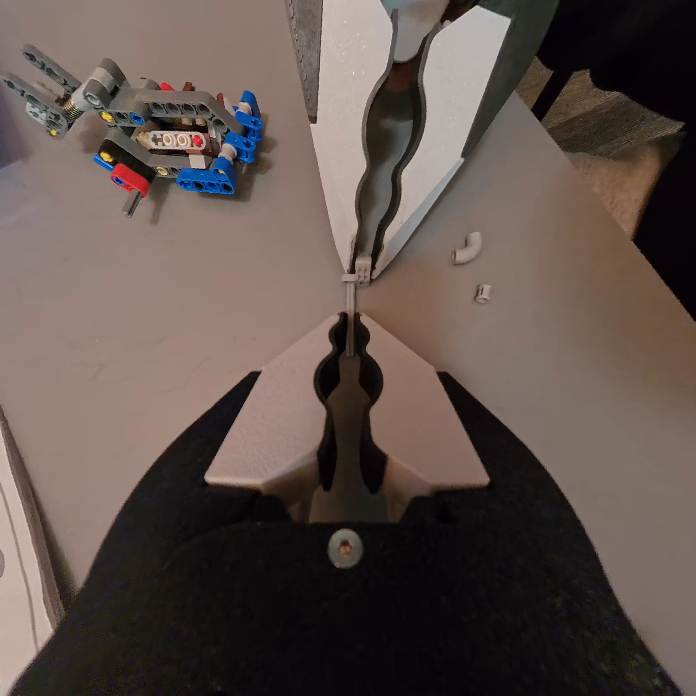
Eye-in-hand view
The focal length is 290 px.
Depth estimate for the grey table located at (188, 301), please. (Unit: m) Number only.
0.159
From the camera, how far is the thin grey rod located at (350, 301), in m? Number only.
0.155
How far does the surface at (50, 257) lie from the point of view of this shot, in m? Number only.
0.163
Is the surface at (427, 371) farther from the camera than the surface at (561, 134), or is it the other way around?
surface at (561, 134)
